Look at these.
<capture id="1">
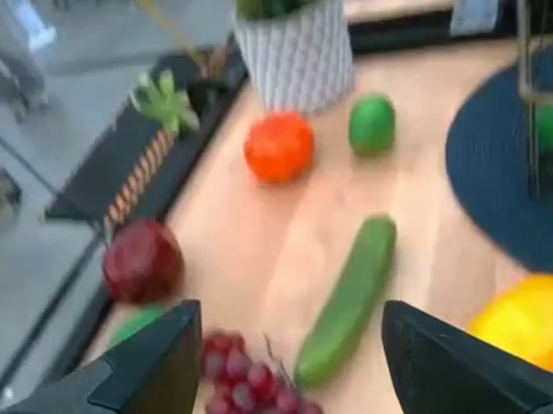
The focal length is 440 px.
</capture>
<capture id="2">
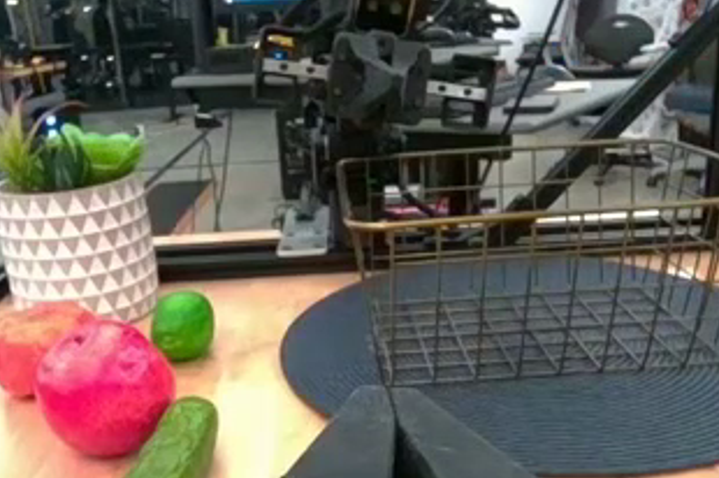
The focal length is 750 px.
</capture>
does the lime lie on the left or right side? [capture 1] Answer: Right
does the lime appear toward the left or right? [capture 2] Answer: Left
